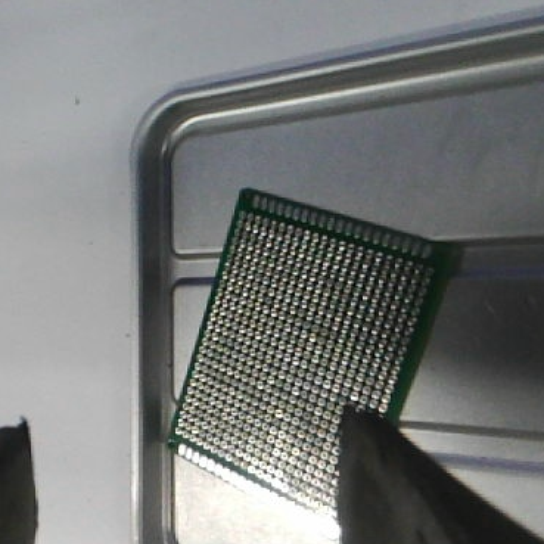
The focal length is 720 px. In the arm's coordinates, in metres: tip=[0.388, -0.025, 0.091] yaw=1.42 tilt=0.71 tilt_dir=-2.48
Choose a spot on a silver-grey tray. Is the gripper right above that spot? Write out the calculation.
Silver-grey tray: at (497, 140)
Where the gripper would land: (361, 424)
Offset right in the picture ≈ 0.036 m
Offset up in the picture ≈ 0.067 m
Picture right, in the arm's axes = (cos(yaw), sin(yaw)) = (cos(1.42), sin(1.42)) = (0.150, 0.989)
Picture up, in the arm's axes = (-sin(yaw), cos(yaw)) = (-0.989, 0.150)
Move = offset right × picture right + offset up × picture up = 0.036 × (0.150, 0.989) + 0.067 × (-0.989, 0.150) = (-0.061, 0.046) m
Target = tip + move = (0.388, -0.025) + (-0.061, 0.046) = (0.327, 0.021) m
Length of the move = √((-0.061)² + 0.046²) = 0.076 m
Lined up (within 0.02 m)? 0.076 ≥ 0.02, so no
